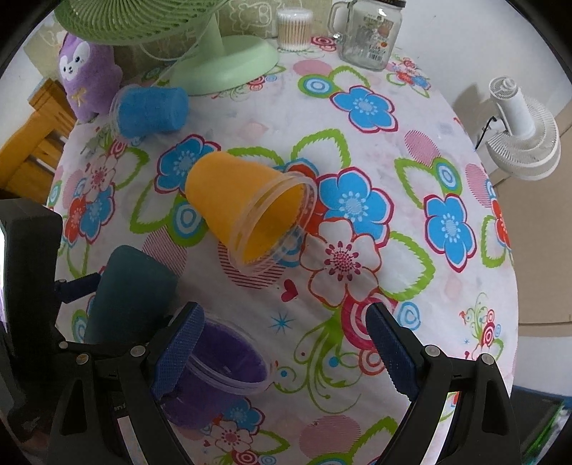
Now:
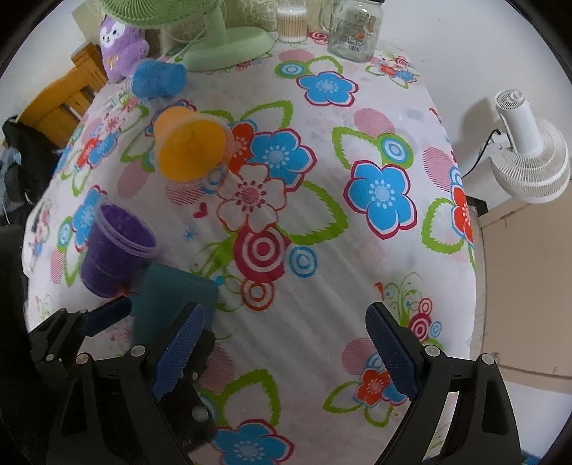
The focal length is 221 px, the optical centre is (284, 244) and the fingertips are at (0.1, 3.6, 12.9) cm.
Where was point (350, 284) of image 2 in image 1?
[444, 322]
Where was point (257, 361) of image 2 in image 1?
[381, 413]
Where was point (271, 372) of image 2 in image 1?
[393, 416]
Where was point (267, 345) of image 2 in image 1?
[388, 397]
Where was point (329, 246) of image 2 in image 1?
[425, 294]
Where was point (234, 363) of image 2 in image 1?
[360, 423]
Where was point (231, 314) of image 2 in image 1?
[352, 387]
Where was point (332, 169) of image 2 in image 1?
[409, 212]
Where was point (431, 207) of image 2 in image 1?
[482, 228]
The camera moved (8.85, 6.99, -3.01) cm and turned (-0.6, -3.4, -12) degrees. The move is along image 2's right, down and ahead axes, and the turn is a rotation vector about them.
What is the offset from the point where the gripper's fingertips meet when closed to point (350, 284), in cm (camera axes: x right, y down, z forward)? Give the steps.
Match in image 1: (444, 322)
Lens distortion: too large to triangulate
Estimated depth ≈ 18.4 cm
Right of the camera ≈ 5.7 cm
Down from the camera ≈ 3.5 cm
Offset = (right, down, depth) - fingertips = (5.7, 3.5, 18.4) - (0.1, 3.6, 12.9) = (5.6, -0.1, 5.5) cm
Is that point where the fingertips would close? no
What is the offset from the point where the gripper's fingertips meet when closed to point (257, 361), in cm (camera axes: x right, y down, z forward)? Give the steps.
Match in image 1: (381, 413)
Lens distortion: too large to triangulate
Estimated depth ≈ 17.3 cm
Right of the camera ≈ -2.3 cm
Down from the camera ≈ 10.2 cm
Offset = (right, down, depth) - fingertips = (-2.3, 10.2, 17.3) - (0.1, 3.6, 12.9) = (-2.4, 6.6, 4.4) cm
Is that point where the fingertips would close? no
